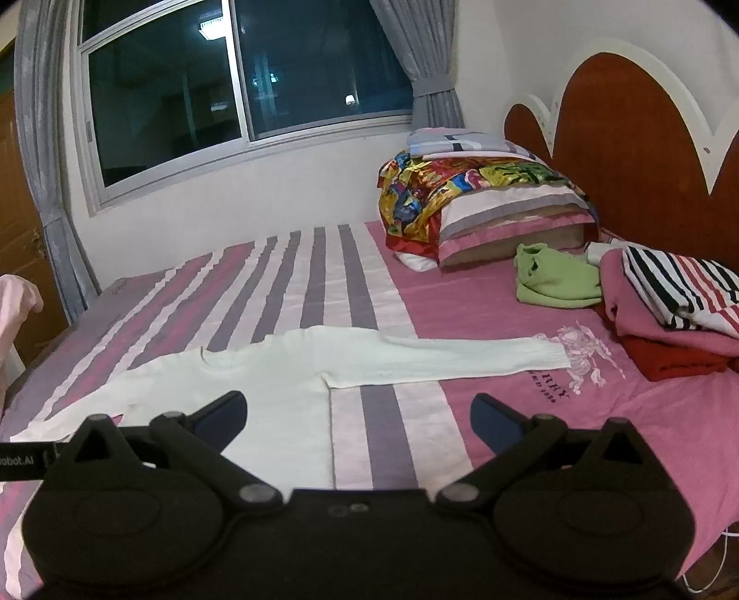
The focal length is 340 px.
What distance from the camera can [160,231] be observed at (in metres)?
1.373

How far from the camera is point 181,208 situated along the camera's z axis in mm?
1353

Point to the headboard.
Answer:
[647,138]

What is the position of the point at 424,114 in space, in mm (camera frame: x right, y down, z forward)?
(259, -834, 1247)

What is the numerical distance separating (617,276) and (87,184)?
6.734ft

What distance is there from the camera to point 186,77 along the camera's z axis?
116.0 cm

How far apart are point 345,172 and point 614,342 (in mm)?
1230

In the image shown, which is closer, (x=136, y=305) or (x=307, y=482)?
(x=307, y=482)

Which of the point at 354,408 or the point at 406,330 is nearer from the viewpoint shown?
the point at 354,408

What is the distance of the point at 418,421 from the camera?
1.358ft

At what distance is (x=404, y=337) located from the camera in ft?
1.967

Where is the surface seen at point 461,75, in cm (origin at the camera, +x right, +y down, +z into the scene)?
(44.4, -106.4, 121.7)

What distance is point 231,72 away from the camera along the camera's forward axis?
46.22 inches

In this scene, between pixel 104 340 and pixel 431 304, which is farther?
pixel 104 340

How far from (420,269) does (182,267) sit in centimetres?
107.0

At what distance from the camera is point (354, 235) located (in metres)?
1.269

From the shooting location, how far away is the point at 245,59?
1177 millimetres

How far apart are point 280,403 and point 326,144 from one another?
3.940 ft
